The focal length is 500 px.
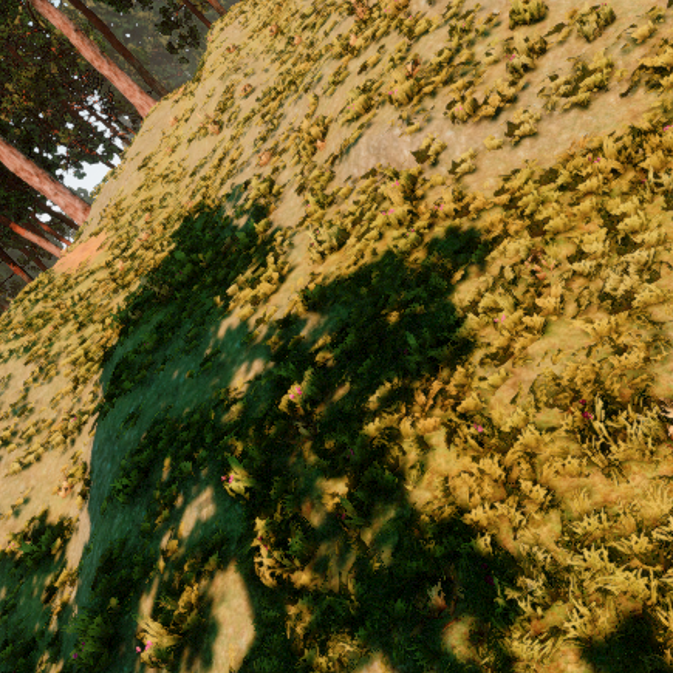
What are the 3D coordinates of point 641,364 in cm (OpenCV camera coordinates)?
(264, 23, 409)

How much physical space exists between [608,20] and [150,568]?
32.6 ft

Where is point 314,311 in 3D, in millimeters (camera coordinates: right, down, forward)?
(-292, -390, 7501)

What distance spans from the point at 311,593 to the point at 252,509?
1.29 metres

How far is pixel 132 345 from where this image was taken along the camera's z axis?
1116cm

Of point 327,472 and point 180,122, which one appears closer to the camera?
point 327,472

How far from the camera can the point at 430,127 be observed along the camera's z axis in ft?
26.9

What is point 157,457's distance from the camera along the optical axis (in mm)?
7981

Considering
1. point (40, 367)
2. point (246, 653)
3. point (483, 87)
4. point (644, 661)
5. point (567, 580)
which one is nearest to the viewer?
point (644, 661)

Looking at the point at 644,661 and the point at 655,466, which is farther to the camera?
the point at 655,466

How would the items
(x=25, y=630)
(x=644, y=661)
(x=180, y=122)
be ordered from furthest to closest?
(x=180, y=122) → (x=25, y=630) → (x=644, y=661)

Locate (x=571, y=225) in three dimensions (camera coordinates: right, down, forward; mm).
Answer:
(2744, -1300, 5500)

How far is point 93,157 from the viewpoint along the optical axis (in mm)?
47016

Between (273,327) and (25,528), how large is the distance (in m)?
7.44

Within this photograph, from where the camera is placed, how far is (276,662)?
4.74 meters

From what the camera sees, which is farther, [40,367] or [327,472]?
[40,367]

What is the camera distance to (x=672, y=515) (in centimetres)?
340

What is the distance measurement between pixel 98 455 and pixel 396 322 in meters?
6.61

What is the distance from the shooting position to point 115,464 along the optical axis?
8932 millimetres

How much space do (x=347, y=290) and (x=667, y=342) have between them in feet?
13.8

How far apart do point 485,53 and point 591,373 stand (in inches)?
253

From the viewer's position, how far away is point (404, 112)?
8.63 m

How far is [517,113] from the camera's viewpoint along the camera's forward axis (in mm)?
7228
